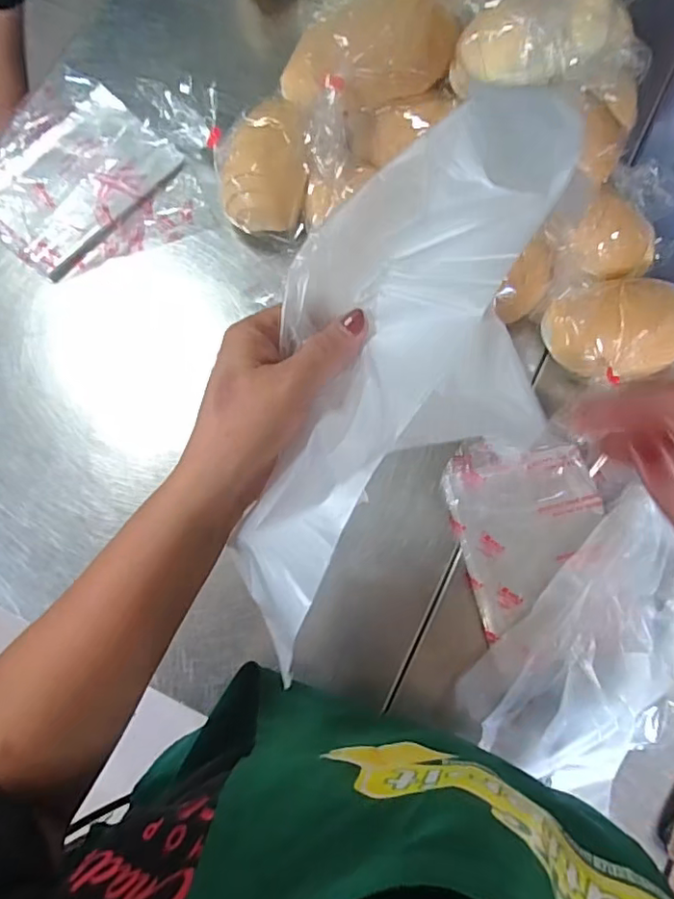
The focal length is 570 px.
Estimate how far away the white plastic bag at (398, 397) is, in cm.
28.4
